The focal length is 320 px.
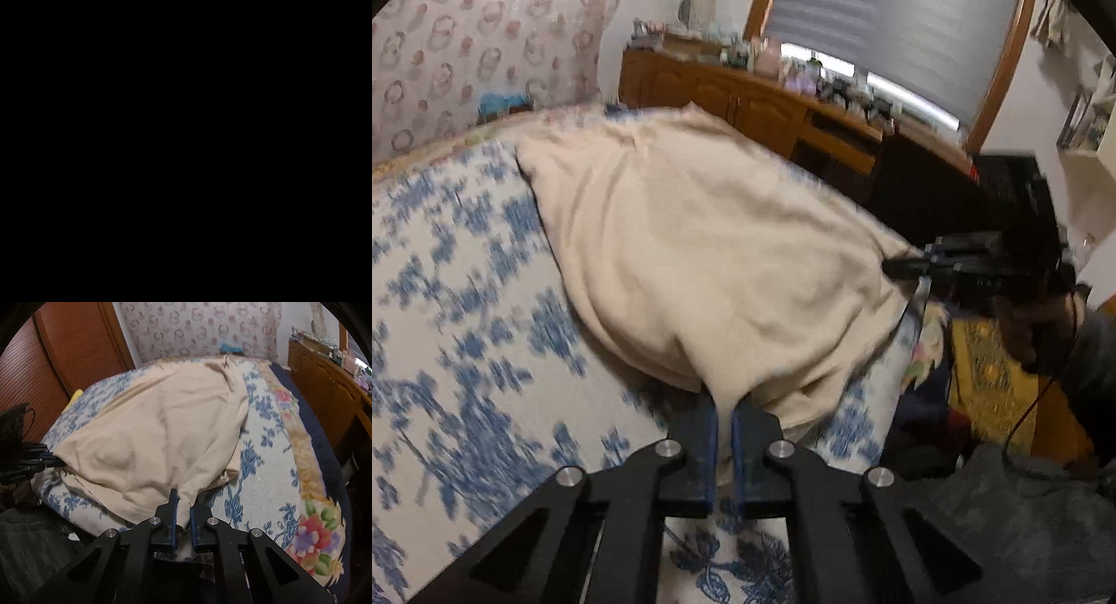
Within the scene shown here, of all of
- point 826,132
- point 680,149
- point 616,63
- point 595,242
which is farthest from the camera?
point 616,63

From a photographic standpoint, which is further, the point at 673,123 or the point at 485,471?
the point at 673,123

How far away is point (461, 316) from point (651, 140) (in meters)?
0.259

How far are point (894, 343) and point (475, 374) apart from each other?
0.896 ft

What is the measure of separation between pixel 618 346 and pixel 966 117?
178.1 cm

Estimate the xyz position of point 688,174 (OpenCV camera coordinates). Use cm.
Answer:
(-4.7, -11.1, 26.1)

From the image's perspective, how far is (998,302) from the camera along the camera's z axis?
0.218m

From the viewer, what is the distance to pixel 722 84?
53.33 inches

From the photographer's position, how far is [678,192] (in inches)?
9.70

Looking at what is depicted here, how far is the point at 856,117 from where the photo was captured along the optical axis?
3.910 feet

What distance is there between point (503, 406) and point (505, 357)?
0.029 meters

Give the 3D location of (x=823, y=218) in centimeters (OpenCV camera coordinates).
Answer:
(6.8, -7.1, 26.0)

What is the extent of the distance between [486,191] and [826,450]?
34.3cm

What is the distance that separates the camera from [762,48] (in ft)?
4.619

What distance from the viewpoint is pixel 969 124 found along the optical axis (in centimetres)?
110.9

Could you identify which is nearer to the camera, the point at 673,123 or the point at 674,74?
the point at 673,123

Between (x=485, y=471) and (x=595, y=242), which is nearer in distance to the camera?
(x=485, y=471)

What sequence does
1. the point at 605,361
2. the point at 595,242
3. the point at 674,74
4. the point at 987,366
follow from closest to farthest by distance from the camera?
the point at 605,361, the point at 595,242, the point at 987,366, the point at 674,74

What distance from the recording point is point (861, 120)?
1167 millimetres

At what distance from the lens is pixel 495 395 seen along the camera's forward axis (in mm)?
120

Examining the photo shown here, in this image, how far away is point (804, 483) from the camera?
0.218 feet

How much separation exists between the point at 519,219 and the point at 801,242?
8.74 inches

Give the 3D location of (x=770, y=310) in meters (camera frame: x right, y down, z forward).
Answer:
(0.015, 0.005, 0.177)
